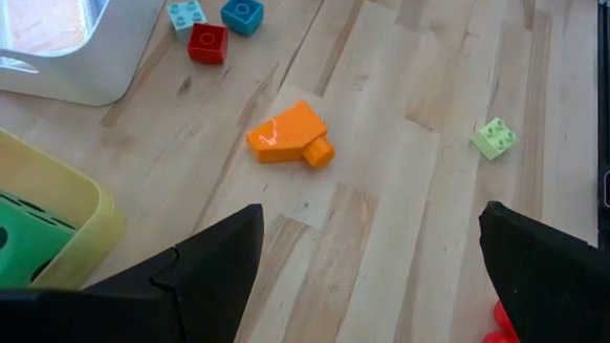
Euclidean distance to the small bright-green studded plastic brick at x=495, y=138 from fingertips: 29 centimeters
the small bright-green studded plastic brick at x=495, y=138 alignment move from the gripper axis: 15 centimeters to the right; 5 centimeters down
